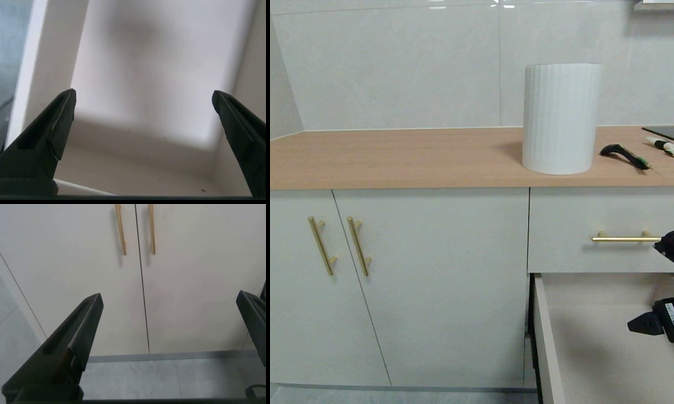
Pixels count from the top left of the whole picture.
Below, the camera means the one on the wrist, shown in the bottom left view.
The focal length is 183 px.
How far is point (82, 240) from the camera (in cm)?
44.1
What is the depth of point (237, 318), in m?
0.61
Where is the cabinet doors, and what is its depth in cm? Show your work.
Pixel: (202, 270)
Edges: (143, 278), (265, 278)
Span in the image = 265 − 143 = 122 px
True span ≈ 35.3 cm
Distance from the camera = focal length × true span / span in the image = 183 × 35.3 / 122 = 52.9 cm
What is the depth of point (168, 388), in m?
0.69
